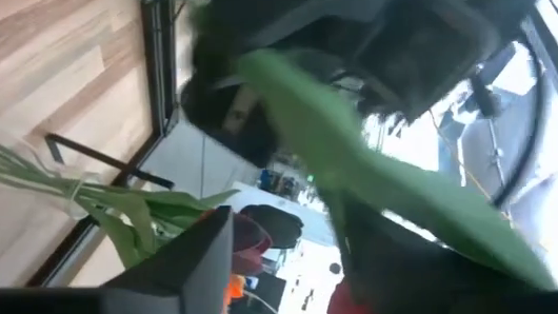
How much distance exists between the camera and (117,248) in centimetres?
24.4

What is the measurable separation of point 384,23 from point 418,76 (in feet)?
0.094

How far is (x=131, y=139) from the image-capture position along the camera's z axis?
63.7 cm

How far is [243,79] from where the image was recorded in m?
0.090

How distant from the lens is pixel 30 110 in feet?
1.241

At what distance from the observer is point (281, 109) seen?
0.086 m

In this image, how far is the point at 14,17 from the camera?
1.050ft

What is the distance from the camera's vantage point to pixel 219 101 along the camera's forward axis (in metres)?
0.183

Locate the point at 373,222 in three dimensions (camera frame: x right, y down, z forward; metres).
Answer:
(0.024, 0.017, 0.091)

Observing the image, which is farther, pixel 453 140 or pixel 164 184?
pixel 453 140

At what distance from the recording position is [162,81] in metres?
0.643

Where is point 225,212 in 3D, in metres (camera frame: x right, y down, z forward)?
(-0.015, 0.016, 0.098)

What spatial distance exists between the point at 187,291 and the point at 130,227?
0.212 meters

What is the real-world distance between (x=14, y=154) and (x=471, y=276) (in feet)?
1.274

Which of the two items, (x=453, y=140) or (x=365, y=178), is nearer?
(x=365, y=178)

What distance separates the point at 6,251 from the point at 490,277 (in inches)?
21.11

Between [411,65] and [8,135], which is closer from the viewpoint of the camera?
[411,65]

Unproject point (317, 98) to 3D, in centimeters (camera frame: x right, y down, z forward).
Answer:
(0.9, -1.4, 8.2)

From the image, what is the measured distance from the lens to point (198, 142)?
3.889 metres

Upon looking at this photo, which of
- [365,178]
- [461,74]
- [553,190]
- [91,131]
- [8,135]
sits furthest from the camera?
[553,190]

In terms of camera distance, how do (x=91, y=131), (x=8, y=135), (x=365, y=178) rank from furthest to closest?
(x=91, y=131) → (x=8, y=135) → (x=365, y=178)

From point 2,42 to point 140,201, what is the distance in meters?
0.236

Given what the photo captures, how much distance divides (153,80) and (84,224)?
0.930 feet
